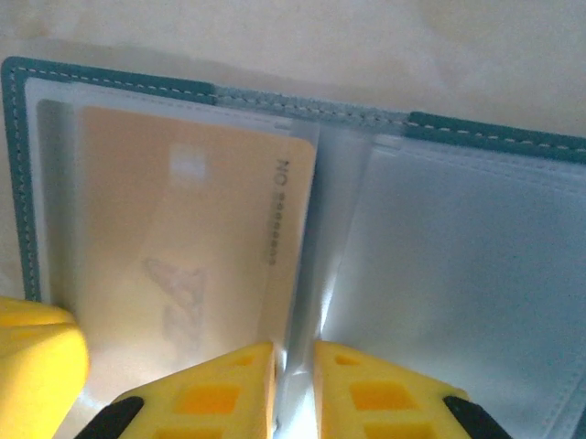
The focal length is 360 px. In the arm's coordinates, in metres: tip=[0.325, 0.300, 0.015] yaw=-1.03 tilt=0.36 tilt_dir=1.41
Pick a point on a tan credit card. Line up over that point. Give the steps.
Tan credit card: pixel (183, 228)
Going straight down, the gripper lands at: (299, 351)
Error right in the image ≈ -0.032 m
Error up in the image ≈ 0.033 m
Image right, in the arm's axes = (cos(yaw), sin(yaw)) = (cos(-1.03), sin(-1.03)) = (0.515, -0.857)
Image up, in the arm's axes = (-sin(yaw), cos(yaw)) = (0.857, 0.515)
Move = error right × image right + error up × image up = -0.032 × (0.515, -0.857) + 0.033 × (0.857, 0.515) = (0.012, 0.044) m
Goal = tip + move = (0.325, 0.300) + (0.012, 0.044) = (0.337, 0.344) m
Length of the move = √(0.012² + 0.044²) = 0.046 m
Lined up already (within 0.02 m)? 0.046 ≥ 0.02, so no
